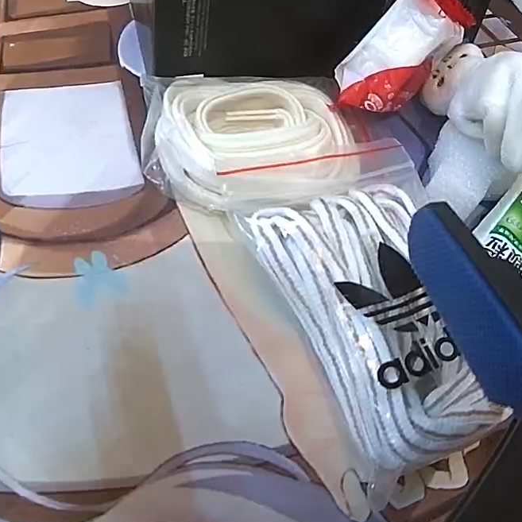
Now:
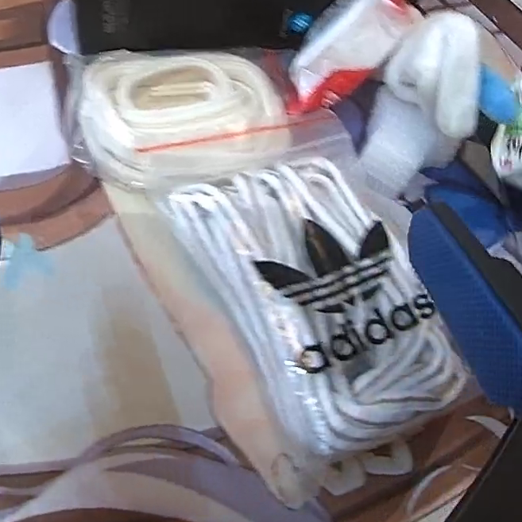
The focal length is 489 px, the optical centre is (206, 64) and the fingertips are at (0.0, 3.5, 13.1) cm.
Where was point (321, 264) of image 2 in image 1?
[395, 286]
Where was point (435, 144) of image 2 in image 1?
[496, 178]
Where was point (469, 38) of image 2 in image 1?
out of view
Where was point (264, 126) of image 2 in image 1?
[336, 154]
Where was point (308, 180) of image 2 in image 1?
[381, 206]
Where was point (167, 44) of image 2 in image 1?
[240, 71]
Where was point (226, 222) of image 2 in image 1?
[306, 246]
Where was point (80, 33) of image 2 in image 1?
[156, 56]
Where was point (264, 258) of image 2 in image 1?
[344, 279]
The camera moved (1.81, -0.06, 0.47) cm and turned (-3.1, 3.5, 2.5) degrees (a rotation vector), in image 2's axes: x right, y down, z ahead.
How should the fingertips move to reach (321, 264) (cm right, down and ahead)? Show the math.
Same point in image 1: (395, 286)
Lens distortion: too large to triangulate
Depth by eye: about 12.7 cm
Right of the camera: about 3.2 cm
Down from the camera: about 5.6 cm
Offset = (right, down, depth) - fingertips = (3.2, 5.6, 12.7) - (0.0, 3.5, 13.1) = (3.2, 2.1, -0.4) cm
Between the fingers? no
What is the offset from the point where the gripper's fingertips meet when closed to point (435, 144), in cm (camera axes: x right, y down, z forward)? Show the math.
Same point in image 1: (496, 178)
Lens distortion: too large to triangulate
Depth by eye: about 16.5 cm
Right of the camera: about 8.4 cm
Down from the camera: about 2.9 cm
Offset = (right, down, depth) - fingertips = (8.4, 2.9, 16.5) - (0.0, 3.5, 13.1) = (8.4, -0.6, 3.4) cm
Between the fingers? no
